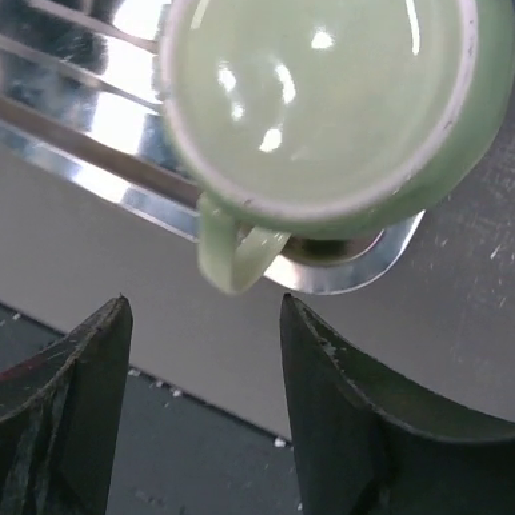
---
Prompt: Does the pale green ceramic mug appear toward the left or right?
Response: right

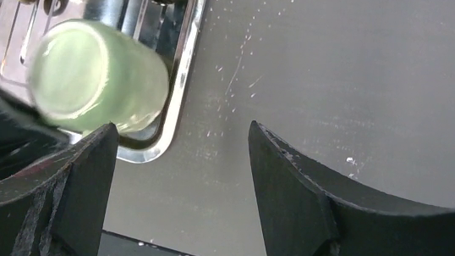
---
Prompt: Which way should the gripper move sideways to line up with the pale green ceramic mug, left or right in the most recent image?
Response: left

